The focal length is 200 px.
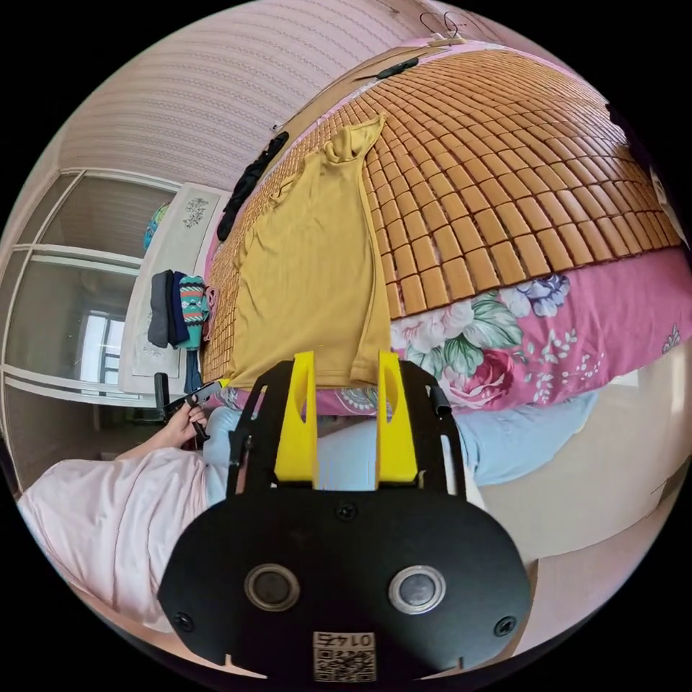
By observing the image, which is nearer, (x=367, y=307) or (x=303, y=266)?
(x=367, y=307)

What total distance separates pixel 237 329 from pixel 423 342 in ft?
1.514

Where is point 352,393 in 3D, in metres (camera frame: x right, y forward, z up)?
(0.010, 0.235, -0.048)

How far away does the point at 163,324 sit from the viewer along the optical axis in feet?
2.070

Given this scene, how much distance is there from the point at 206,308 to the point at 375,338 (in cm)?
80.5

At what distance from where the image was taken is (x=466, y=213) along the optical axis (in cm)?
14.6

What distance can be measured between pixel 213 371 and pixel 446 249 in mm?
787

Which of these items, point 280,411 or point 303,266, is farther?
point 303,266

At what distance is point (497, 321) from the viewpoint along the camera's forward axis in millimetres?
133

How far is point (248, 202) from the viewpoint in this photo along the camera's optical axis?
772mm

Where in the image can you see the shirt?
[310,267]

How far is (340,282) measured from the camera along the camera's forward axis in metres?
0.249

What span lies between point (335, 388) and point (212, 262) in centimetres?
143.0

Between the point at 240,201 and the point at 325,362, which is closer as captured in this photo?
the point at 325,362

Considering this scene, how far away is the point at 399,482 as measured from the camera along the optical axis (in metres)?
0.056

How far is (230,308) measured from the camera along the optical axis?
580mm

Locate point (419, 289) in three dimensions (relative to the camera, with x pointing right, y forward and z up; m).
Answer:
(0.072, 0.178, 0.059)

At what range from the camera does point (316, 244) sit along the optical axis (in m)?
0.297
